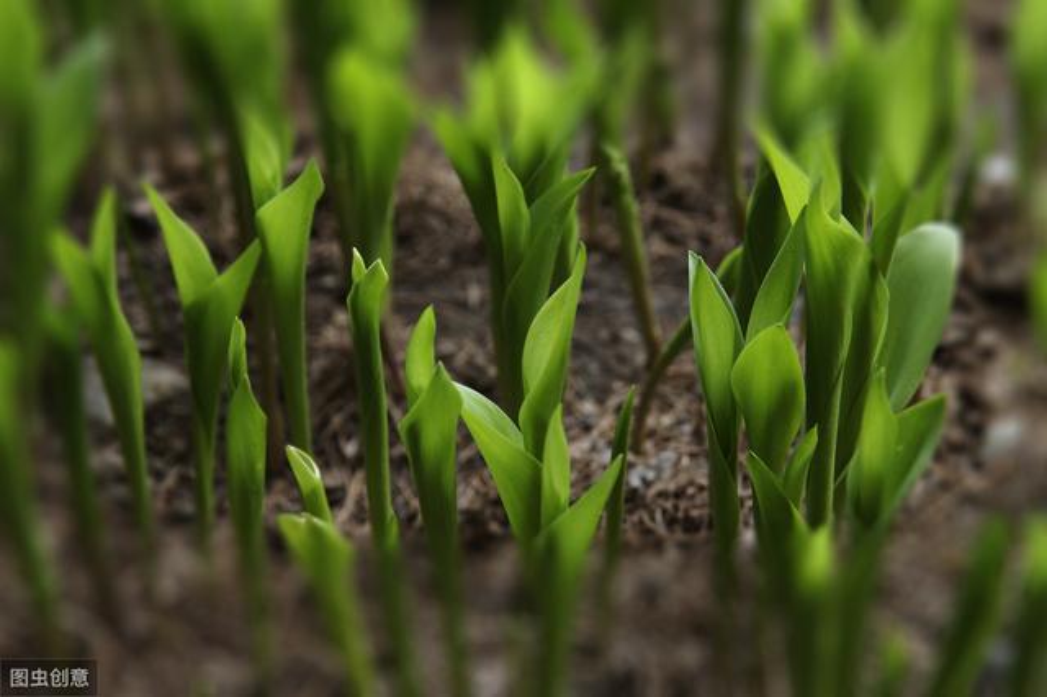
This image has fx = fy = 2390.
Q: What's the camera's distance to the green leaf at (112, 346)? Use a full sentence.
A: The z-distance from the camera to the green leaf at (112, 346) is 720mm.
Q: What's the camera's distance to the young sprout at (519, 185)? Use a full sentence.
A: The z-distance from the camera to the young sprout at (519, 185) is 701mm.
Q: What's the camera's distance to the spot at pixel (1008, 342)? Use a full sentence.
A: The z-distance from the camera to the spot at pixel (1008, 342) is 940mm.
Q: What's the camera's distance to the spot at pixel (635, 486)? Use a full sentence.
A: The z-distance from the camera to the spot at pixel (635, 486) is 768mm.
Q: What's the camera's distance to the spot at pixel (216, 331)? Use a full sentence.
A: The z-distance from the camera to the spot at pixel (216, 331) is 711mm.
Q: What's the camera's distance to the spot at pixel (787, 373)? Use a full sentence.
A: The z-distance from the camera to the spot at pixel (787, 373) is 674mm.
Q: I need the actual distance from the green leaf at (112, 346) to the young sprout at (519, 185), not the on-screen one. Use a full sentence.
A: Measured in 3D, the distance from the green leaf at (112, 346) to the young sprout at (519, 185) is 133mm.
